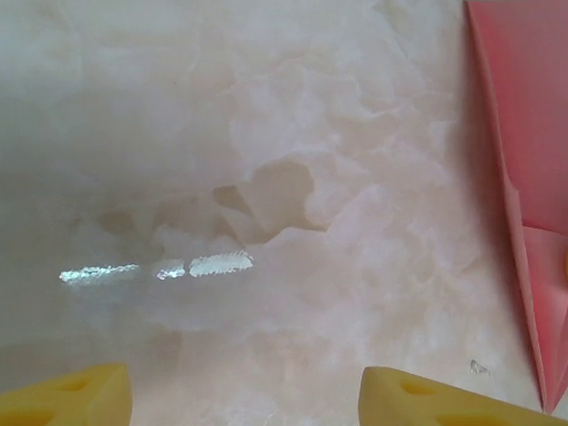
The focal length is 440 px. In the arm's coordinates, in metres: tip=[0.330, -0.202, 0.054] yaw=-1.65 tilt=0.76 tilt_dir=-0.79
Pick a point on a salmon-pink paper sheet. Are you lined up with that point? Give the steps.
Salmon-pink paper sheet: pixel (539, 46)
Where the gripper would land if lowered vertically: (173, 354)
Gap right in the picture ≈ 0.159 m
Gap up in the picture ≈ 0.125 m
Picture right, in the arm's axes = (cos(yaw), sin(yaw)) = (cos(-1.65), sin(-1.65)) = (-0.079, -0.997)
Picture up, in the arm's axes = (-sin(yaw), cos(yaw)) = (0.997, -0.079)
Move = gap right × picture right + gap up × picture up = 0.159 × (-0.079, -0.997) + 0.125 × (0.997, -0.079) = (0.112, -0.168) m
Target = tip + move = (0.330, -0.202) + (0.112, -0.168) = (0.442, -0.370) m
Distance to move = √(0.112² + (-0.168)²) = 0.202 m
Lined up (within 0.02 m)? 0.202 ≥ 0.02, so no
